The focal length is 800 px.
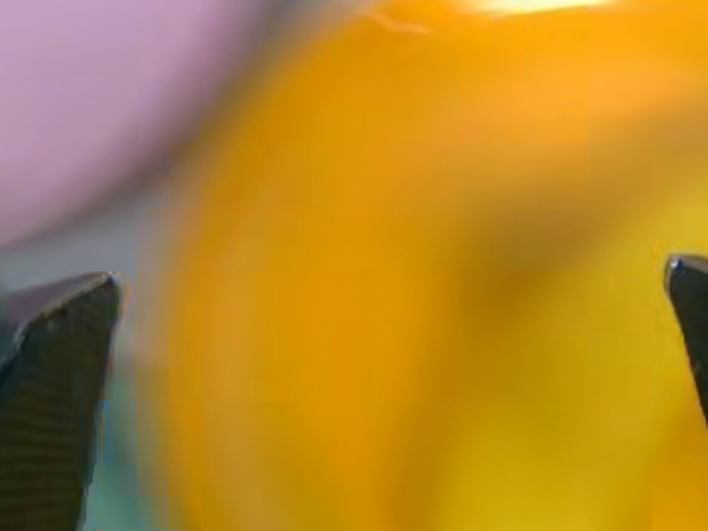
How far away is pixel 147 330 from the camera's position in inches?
7.66

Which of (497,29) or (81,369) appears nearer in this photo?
(81,369)

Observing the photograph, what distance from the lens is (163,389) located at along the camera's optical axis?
17.5cm

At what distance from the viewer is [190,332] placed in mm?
179

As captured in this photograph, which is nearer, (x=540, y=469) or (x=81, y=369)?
(x=81, y=369)

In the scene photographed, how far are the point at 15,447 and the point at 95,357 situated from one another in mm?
24

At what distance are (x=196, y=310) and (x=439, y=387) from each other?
0.057 m

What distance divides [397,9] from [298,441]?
0.106 m

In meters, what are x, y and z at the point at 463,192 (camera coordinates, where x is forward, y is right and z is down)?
(0.190, 0.026, -0.018)

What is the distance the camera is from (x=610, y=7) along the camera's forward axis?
19.1 cm

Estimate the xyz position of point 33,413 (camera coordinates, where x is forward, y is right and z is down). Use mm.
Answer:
(72, -29, 14)

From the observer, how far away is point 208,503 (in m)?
0.169

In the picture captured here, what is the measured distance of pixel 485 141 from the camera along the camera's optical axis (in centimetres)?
19.2

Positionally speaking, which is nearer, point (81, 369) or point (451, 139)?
point (81, 369)

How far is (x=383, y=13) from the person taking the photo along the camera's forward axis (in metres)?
0.193

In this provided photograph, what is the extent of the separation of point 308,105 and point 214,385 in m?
0.070

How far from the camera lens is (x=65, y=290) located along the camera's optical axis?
3.47 inches

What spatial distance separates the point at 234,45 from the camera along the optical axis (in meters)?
0.203

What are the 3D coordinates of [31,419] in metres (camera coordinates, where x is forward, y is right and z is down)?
(0.072, -0.030, 0.014)

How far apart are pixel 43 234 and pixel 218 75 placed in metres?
0.062

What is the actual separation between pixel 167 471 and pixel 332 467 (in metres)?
0.036
